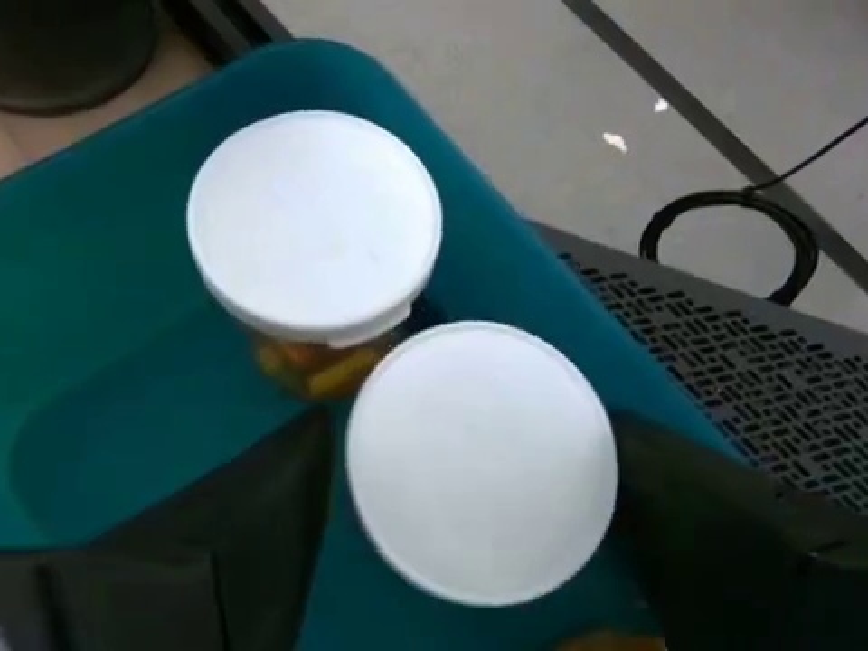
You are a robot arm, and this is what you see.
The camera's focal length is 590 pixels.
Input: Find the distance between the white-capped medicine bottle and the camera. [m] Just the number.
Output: 0.086
